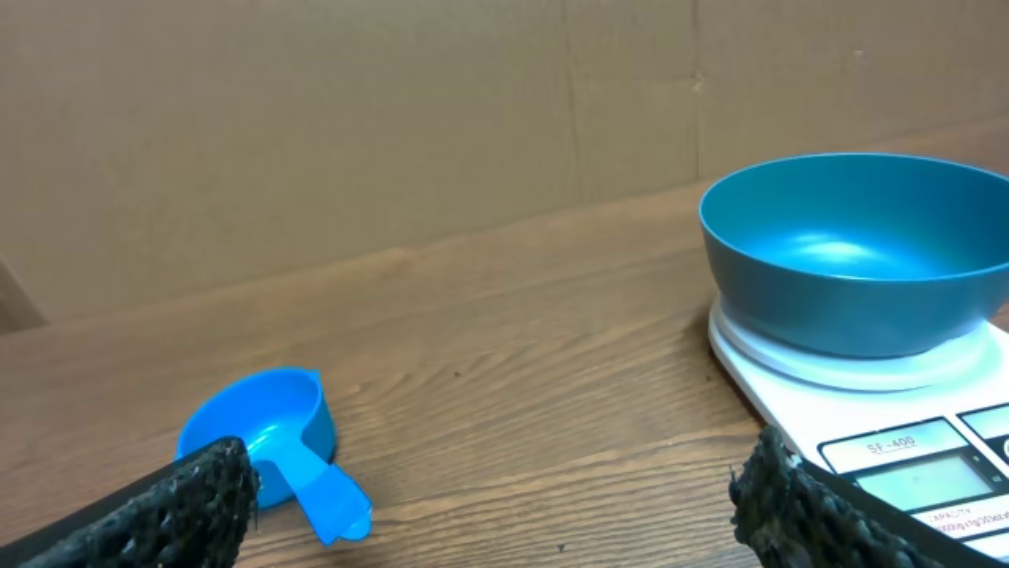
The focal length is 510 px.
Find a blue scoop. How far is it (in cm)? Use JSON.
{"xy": [271, 411], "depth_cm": 35.4}
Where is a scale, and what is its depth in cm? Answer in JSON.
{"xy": [894, 420], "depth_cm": 25.8}
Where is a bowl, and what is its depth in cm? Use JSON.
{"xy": [856, 239], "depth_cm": 35.5}
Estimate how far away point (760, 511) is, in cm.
9.3
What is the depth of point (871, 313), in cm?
24.2
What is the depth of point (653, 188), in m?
0.625
